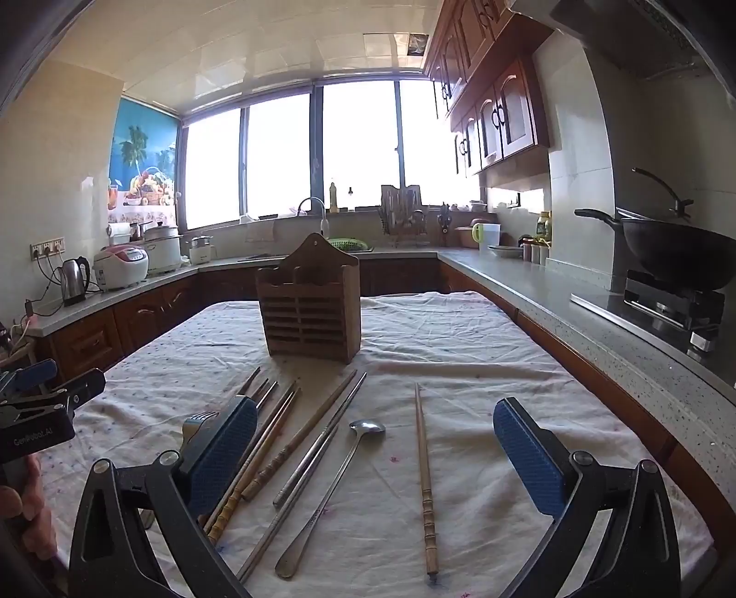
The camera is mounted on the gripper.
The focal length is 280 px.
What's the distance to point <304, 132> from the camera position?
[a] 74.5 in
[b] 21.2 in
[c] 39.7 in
[a] 74.5 in
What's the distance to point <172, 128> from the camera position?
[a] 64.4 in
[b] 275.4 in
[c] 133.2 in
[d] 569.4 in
[a] 64.4 in
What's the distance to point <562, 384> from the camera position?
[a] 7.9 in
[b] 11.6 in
[b] 11.6 in
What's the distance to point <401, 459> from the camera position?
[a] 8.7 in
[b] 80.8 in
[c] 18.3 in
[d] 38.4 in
[a] 8.7 in
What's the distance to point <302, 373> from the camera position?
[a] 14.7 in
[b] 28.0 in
[a] 14.7 in
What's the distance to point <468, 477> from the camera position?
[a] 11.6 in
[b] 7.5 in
[b] 7.5 in
